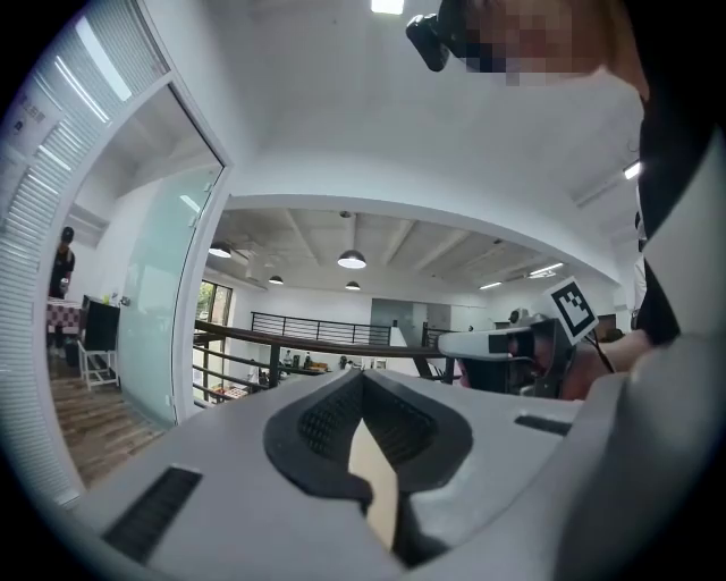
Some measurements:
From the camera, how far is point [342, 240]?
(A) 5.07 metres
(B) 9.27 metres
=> (A)
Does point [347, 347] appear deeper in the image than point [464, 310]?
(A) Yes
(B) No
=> (B)
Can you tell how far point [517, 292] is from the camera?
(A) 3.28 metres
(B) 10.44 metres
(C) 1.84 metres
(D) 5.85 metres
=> (D)
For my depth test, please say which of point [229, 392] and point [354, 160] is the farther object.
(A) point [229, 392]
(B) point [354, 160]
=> (A)
